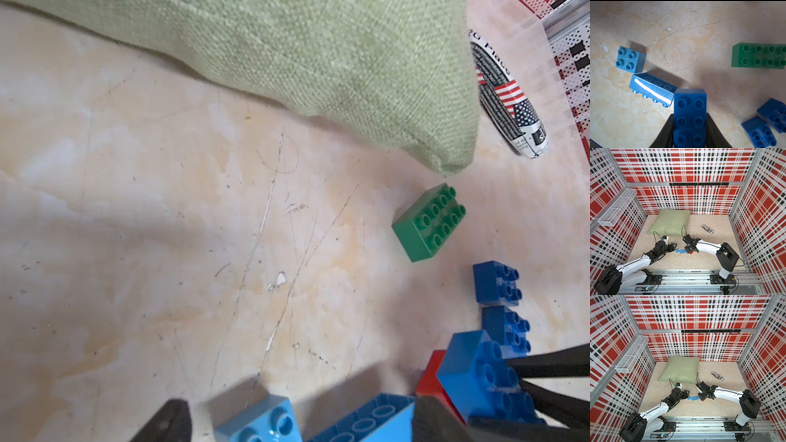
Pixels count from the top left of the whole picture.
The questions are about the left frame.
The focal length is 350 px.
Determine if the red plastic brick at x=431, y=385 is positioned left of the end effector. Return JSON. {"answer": false}
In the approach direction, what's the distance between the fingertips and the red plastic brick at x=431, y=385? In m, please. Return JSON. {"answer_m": 0.072}
